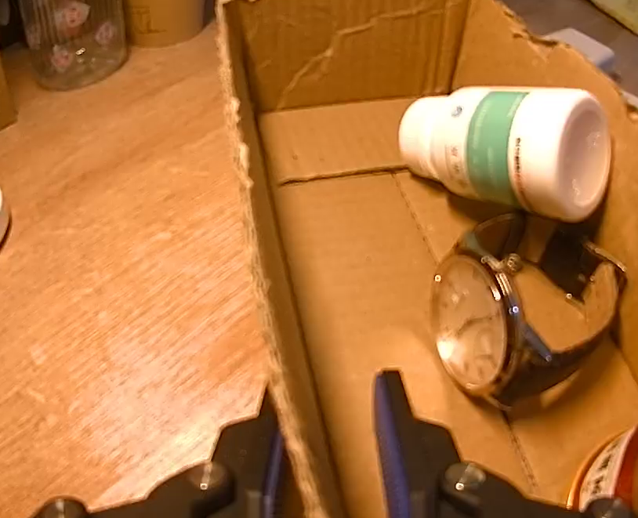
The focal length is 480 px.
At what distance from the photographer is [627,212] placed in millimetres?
138

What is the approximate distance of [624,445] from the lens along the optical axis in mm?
97

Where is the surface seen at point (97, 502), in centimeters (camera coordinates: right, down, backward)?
(-6.1, 6.6, -11.0)

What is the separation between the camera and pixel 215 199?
0.191 metres

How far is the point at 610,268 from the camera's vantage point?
0.460ft

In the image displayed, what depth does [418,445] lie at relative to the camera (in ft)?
0.283

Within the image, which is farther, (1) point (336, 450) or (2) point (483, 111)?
(2) point (483, 111)

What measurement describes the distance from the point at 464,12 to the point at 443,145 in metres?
0.096

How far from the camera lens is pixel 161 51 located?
28.4 centimetres

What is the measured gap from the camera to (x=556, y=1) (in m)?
0.422

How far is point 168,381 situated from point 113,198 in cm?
9.0

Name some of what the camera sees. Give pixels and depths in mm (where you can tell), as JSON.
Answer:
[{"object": "wristwatch", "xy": [498, 320], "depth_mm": 116}, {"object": "white pill bottle", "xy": [505, 150], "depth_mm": 137}, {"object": "torn cardboard box", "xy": [270, 246]}, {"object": "patterned glass", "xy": [67, 3]}]

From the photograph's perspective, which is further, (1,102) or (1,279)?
(1,102)

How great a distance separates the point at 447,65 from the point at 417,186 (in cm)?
8.1

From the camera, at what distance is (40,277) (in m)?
0.158

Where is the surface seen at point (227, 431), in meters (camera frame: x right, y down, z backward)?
(-0.019, 0.035, -0.092)

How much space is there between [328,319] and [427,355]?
0.034 meters

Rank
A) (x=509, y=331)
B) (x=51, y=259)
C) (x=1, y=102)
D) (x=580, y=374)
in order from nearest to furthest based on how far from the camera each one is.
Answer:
(x=509, y=331), (x=580, y=374), (x=51, y=259), (x=1, y=102)
